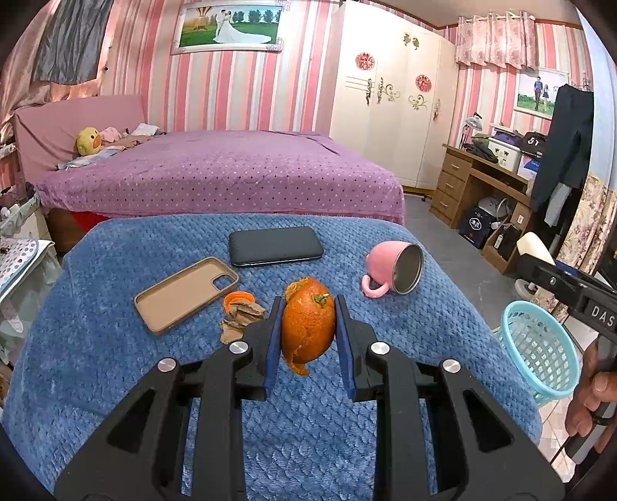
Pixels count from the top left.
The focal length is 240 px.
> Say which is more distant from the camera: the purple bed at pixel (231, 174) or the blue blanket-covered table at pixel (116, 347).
I think the purple bed.
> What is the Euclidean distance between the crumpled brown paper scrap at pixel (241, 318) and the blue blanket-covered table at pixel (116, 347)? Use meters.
Somewhere around 0.17 m.
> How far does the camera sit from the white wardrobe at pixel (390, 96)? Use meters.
That's 2.05 m.
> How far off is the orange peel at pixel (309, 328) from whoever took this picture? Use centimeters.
Roughly 10 cm from the viewpoint.
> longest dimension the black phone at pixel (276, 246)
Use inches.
It measures roughly 6 in.
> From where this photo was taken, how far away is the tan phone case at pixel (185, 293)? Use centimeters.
It's about 29 cm away.
